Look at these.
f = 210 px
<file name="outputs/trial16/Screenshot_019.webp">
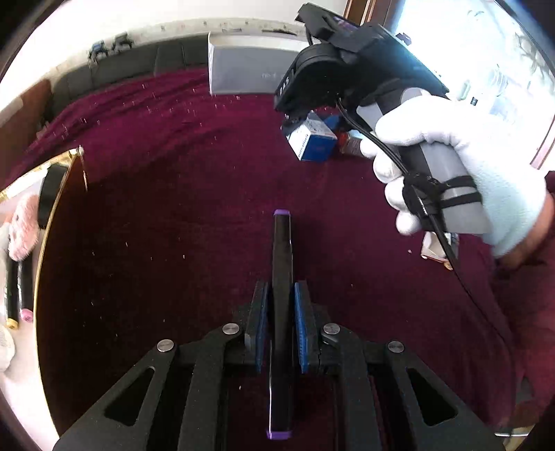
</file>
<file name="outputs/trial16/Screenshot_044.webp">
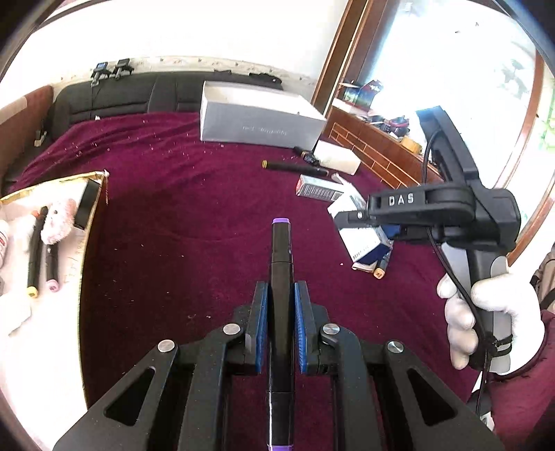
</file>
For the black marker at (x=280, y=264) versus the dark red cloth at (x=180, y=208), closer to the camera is the black marker.
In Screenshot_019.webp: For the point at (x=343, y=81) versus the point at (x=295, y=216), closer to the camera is the point at (x=343, y=81).
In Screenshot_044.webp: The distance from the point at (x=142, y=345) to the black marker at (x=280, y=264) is 13 cm.
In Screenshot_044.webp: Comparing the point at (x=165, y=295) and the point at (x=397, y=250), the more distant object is the point at (x=397, y=250).
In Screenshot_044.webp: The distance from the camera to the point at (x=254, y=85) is 123 cm.
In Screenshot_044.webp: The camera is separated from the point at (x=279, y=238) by 13 cm.
